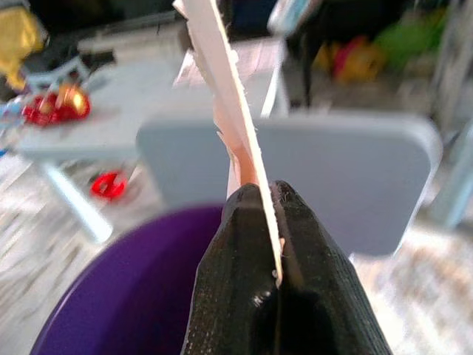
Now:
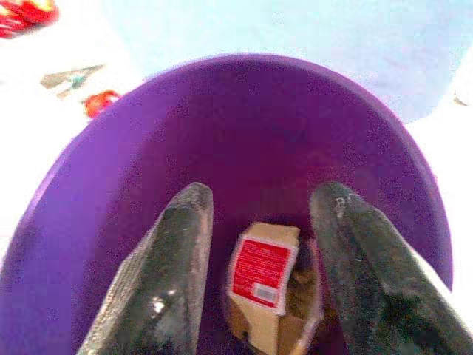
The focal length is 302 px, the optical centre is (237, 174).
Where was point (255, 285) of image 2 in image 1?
out of view
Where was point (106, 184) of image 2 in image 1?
[117, 291]
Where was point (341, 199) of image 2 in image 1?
on the gripper
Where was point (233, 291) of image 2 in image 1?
out of view
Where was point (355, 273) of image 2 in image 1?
on the gripper
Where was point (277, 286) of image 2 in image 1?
out of view
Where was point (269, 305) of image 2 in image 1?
out of view
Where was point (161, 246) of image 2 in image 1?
on the gripper
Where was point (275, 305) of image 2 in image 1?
out of view
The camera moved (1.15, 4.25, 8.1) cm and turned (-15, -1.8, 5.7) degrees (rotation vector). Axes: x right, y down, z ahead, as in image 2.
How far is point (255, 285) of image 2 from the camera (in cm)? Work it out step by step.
Match in image 1: out of view, so can't triangulate
Estimated depth ≈ 43.7 cm
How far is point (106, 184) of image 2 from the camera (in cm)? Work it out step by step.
Match in image 1: (117, 291)
Lens distortion: small
With the camera's turn undone = (117, 291) rotated by (15, 1.8, -5.7) degrees = (143, 216)
Disparity in x = 143 - 106 = 37 px
Pixels from centre = 143 - 237 = -94 px
Depth = (focal length * move right - pixels from centre * move ahead) / disparity = (302 * 1.15 - (-94) * 8.1) / 37 = (347.3 - (-761.4)) / 37 = 1108.7 / 37 = 30.0 cm
